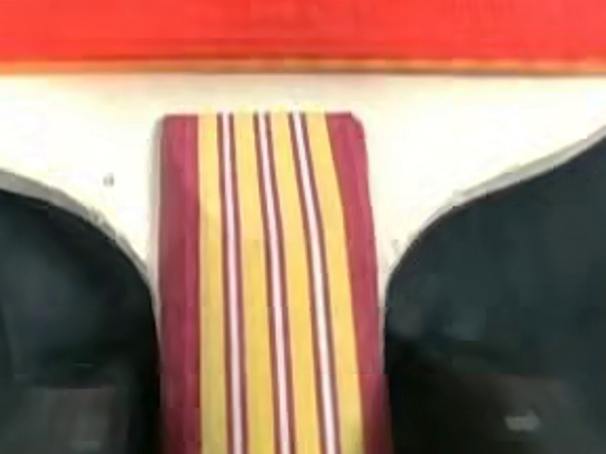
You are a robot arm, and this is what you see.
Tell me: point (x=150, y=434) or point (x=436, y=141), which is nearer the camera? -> The nearer one is point (x=150, y=434).
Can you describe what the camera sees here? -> Two dark gripper fingers come in from the left and right, with an upright striped object between them. Behind it is a pale, off-white surface, and a bright red band runs along the top of the view.
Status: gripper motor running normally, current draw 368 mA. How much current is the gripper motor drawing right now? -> It's drawing 368 mA.
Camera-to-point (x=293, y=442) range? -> 8.1 cm from the camera.
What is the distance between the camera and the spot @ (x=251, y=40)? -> I'd estimate 11.1 cm.
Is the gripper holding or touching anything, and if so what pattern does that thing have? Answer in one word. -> Striped
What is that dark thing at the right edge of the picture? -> It looks like one of the gripper's dark fingers.
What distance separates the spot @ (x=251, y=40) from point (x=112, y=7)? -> Just about 1.9 cm.
